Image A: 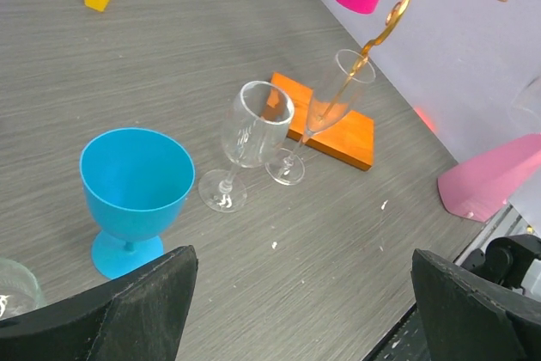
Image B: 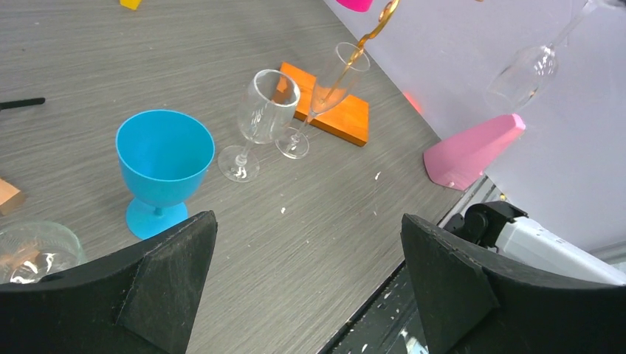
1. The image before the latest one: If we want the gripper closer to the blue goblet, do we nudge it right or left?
Left
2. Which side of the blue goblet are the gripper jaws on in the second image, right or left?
Right
